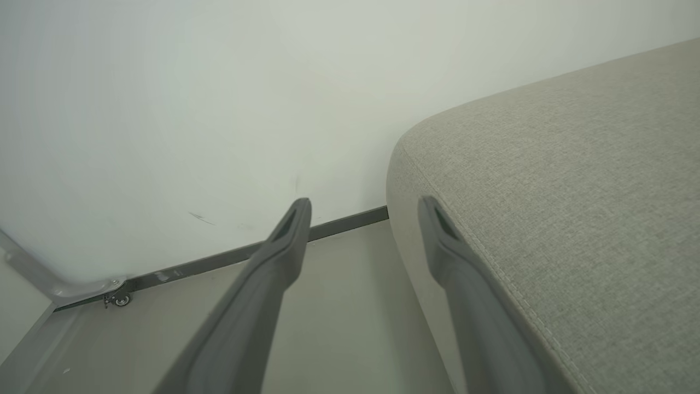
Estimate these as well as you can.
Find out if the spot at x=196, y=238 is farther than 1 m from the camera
no
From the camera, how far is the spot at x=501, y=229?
0.205 m
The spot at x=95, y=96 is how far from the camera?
0.510 m
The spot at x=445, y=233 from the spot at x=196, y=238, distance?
0.788 m
